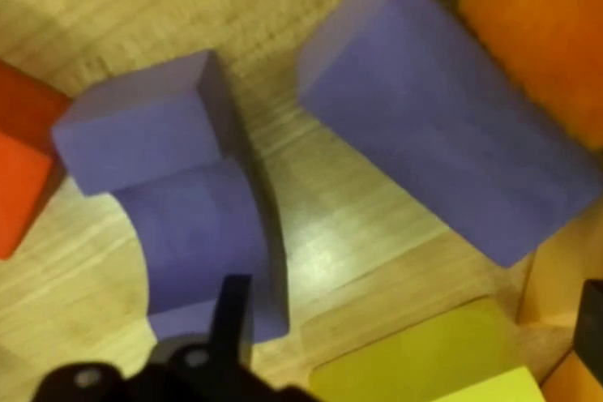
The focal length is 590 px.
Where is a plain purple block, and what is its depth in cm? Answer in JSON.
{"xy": [405, 86], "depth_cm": 13.3}
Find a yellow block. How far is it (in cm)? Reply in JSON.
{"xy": [452, 352], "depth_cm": 19.6}
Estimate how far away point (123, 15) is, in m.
0.161
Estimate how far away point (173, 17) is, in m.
0.162
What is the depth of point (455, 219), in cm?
15.3
